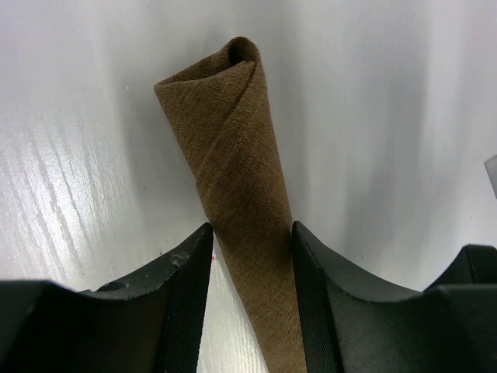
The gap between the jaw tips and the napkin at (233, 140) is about 4.4 centimetres.
